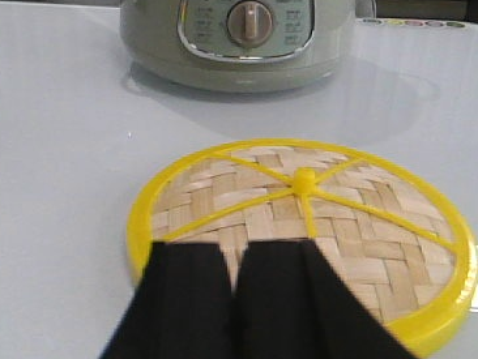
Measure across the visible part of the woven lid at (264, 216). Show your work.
True size ≈ 21.5 cm
Endpoints: (149, 183), (475, 278)
Apparent size = √((475 − 149)² + (278 − 183)²) = 340 px
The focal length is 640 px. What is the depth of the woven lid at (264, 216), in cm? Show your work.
Depth = focal length × true size / apparent size = 640 × 21.5 / 340 = 40.5 cm
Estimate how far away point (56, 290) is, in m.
0.377
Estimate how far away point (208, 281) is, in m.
0.099
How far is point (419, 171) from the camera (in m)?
0.523
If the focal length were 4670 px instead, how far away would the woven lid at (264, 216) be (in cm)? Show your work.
Depth = focal length × true size / apparent size = 4670 × 21.5 / 340 = 295.3 cm
